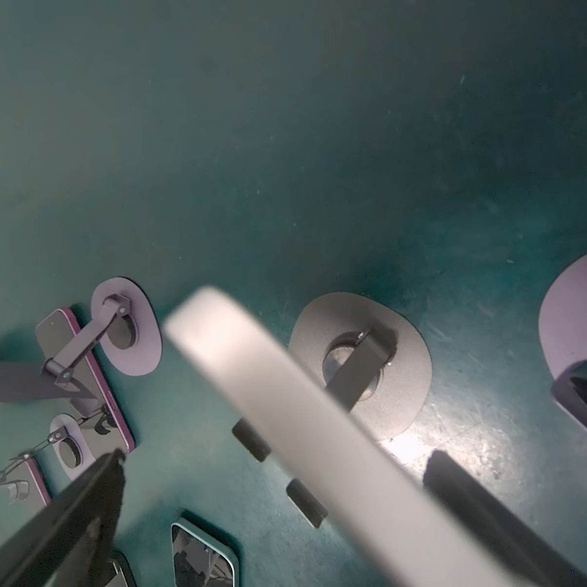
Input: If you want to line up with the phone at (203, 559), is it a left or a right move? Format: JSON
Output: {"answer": "left"}
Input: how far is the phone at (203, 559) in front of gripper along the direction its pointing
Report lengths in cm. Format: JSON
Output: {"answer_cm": 10.1}
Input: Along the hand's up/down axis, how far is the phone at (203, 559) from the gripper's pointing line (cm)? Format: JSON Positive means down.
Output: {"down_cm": 25.3}
